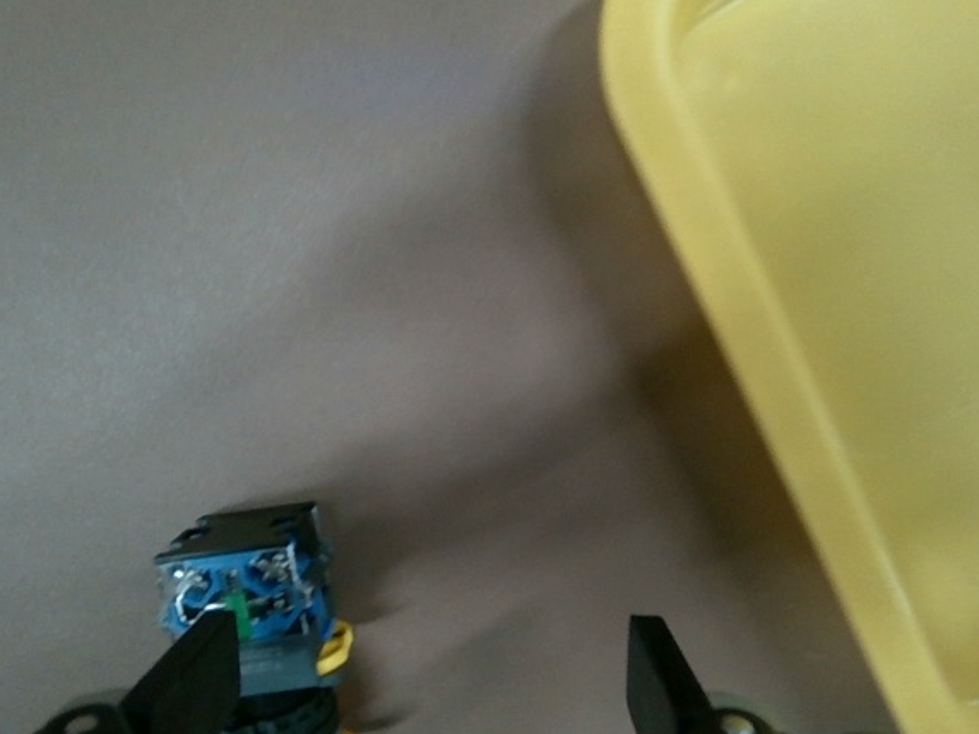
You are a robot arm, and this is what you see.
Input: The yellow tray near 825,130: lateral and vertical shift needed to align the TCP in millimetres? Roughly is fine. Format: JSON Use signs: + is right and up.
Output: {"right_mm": 97, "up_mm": 125}
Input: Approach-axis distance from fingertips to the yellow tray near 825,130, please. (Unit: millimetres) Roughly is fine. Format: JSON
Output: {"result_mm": 16}
